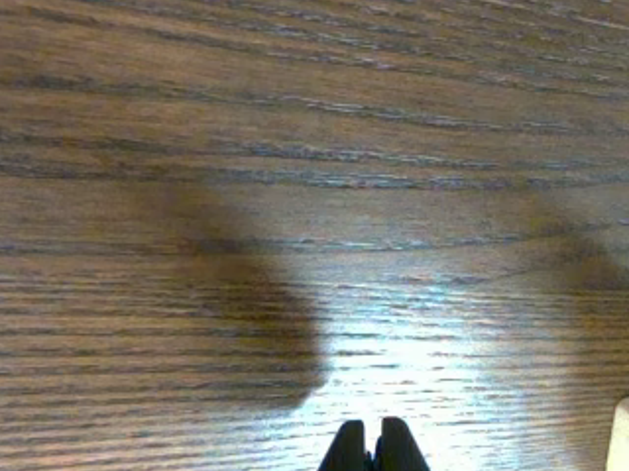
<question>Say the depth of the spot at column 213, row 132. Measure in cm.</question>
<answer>approx. 9cm</answer>
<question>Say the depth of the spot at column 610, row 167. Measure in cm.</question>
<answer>approx. 11cm</answer>
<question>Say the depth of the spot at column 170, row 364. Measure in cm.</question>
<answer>approx. 10cm</answer>
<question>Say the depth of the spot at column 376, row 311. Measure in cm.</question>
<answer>approx. 10cm</answer>
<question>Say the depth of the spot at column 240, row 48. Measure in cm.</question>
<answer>approx. 8cm</answer>
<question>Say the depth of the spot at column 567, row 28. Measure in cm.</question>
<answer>approx. 10cm</answer>
